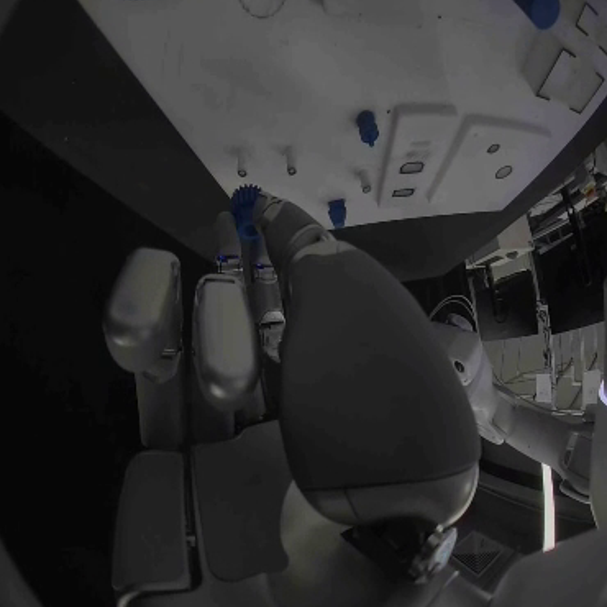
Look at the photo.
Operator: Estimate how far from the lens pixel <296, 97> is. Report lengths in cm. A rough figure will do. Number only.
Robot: 12
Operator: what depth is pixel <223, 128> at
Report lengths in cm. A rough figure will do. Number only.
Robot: 13
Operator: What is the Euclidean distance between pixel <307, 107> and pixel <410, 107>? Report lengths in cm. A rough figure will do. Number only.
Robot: 8
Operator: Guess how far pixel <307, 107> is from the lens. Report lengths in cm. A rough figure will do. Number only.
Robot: 13
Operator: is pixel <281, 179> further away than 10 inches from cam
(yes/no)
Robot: No
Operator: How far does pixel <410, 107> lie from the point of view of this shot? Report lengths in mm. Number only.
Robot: 124
